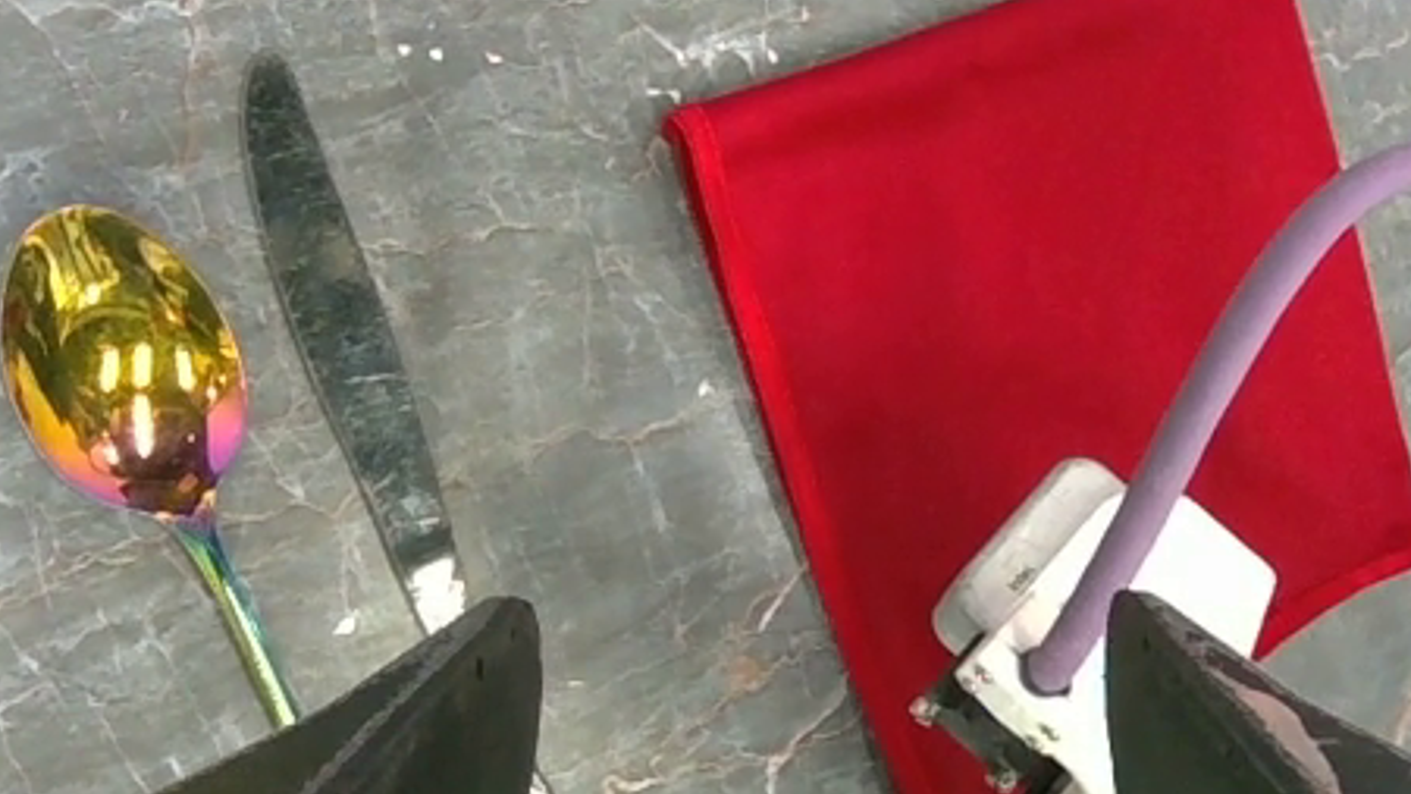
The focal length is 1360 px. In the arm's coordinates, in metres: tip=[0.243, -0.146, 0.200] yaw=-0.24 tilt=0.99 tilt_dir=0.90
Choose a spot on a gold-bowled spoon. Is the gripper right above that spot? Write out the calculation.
Gold-bowled spoon: at (123, 378)
Where the gripper would land: (377, 530)
Offset right in the picture ≈ -0.054 m
Offset up in the picture ≈ 0.033 m
Picture right, in the arm's axes = (cos(yaw), sin(yaw)) = (cos(-0.24), sin(-0.24)) = (0.971, -0.238)
Picture up, in the arm's axes = (-sin(yaw), cos(yaw)) = (0.238, 0.971)
Move = offset right × picture right + offset up × picture up = -0.054 × (0.971, -0.238) + 0.033 × (0.238, 0.971) = (-0.045, 0.045) m
Target = tip + move = (0.243, -0.146) + (-0.045, 0.045) = (0.198, -0.101) m
Length of the move = √((-0.045)² + 0.045²) = 0.064 m
Lined up (within 0.02 m)? 0.064 ≥ 0.02, so no
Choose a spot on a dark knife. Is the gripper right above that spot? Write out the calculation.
Dark knife: at (327, 290)
Where the gripper would land: (377, 530)
Offset right in the picture ≈ -0.011 m
Offset up in the picture ≈ 0.054 m
Picture right, in the arm's axes = (cos(yaw), sin(yaw)) = (cos(-0.24), sin(-0.24)) = (0.971, -0.238)
Picture up, in the arm's axes = (-sin(yaw), cos(yaw)) = (0.238, 0.971)
Move = offset right × picture right + offset up × picture up = -0.011 × (0.971, -0.238) + 0.054 × (0.238, 0.971) = (0.002, 0.055) m
Target = tip + move = (0.243, -0.146) + (0.002, 0.055) = (0.245, -0.091) m
Length of the move = √(0.002² + 0.055²) = 0.055 m
Lined up (within 0.02 m)? 0.055 ≥ 0.02, so no
